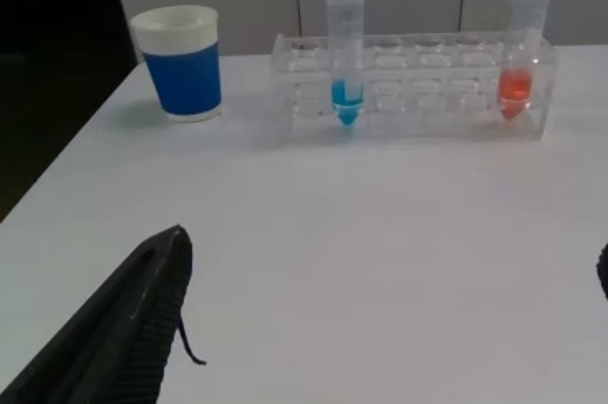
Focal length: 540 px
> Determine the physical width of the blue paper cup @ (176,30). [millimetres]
62 millimetres.
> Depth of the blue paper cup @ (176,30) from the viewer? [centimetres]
46.0 centimetres.
